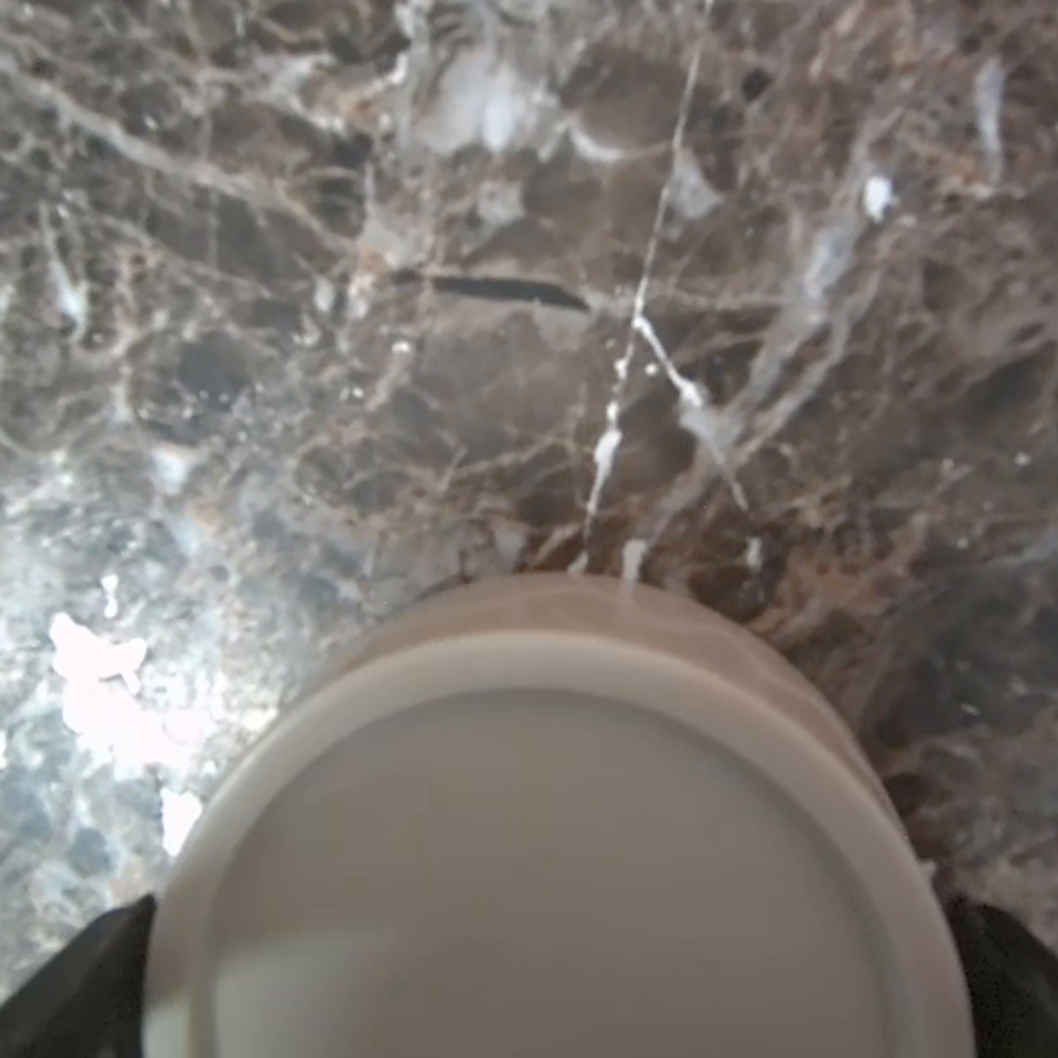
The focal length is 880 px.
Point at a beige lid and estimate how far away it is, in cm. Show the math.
Pixel: (558, 951)
Edges: (162, 896), (931, 896)
Size in the image = 931 - 162 = 769 px
True size ≈ 6.9 cm
Depth = focal length * true size / size in the image = 880 * 6.9 / 769 = 7.9 cm
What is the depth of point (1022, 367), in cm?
9.2
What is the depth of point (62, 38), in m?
0.10
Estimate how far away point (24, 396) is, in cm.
10.3
